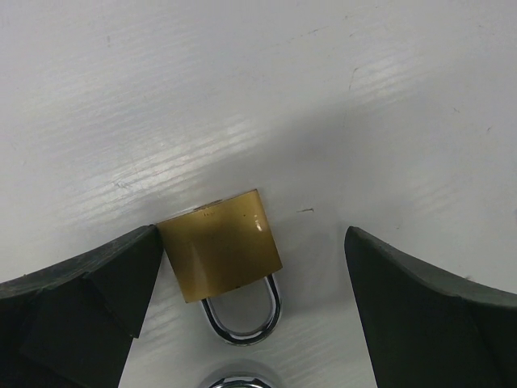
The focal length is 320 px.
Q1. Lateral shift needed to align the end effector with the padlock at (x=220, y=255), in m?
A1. left by 0.015

